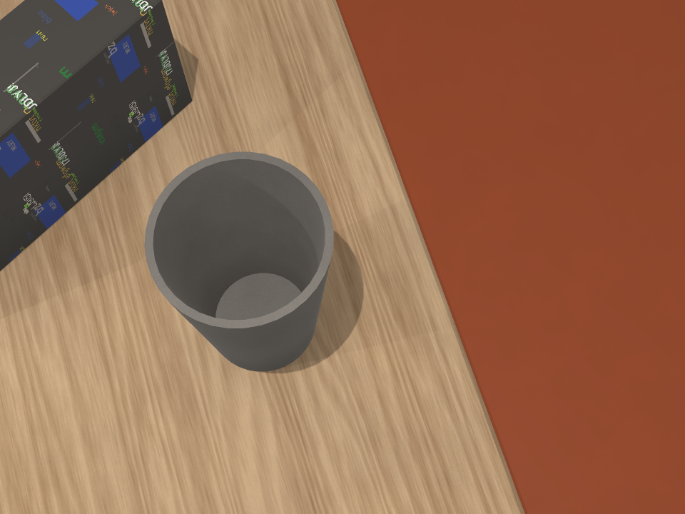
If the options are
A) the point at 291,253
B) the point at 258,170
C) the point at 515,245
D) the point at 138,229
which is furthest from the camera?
the point at 515,245

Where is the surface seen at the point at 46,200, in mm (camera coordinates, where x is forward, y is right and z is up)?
(473, -129, 24)

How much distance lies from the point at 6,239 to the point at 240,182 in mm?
126

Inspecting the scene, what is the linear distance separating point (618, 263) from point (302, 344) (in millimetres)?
1081

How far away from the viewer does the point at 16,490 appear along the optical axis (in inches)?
17.78

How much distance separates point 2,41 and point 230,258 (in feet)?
0.412

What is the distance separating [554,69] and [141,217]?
116.7 cm

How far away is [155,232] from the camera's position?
38.4 cm

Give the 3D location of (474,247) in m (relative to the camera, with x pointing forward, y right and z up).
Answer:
(1.470, 0.179, 0.013)

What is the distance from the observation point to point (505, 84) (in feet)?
5.100

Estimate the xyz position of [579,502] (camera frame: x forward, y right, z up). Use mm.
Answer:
(1352, 294, -305)

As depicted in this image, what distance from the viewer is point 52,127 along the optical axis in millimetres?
436

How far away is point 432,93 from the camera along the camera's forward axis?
155.2 cm

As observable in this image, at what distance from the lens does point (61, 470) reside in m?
0.454

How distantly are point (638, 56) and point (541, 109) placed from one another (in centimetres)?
16.8

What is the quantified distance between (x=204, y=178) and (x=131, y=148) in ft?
0.374

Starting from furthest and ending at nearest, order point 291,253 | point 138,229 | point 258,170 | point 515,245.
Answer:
point 515,245
point 138,229
point 291,253
point 258,170

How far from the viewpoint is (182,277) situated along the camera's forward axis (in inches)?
16.49

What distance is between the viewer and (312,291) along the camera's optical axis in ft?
1.228

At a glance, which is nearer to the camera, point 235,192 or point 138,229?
point 235,192

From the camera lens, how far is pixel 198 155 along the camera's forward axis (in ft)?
1.651

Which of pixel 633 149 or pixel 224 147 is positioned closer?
pixel 224 147
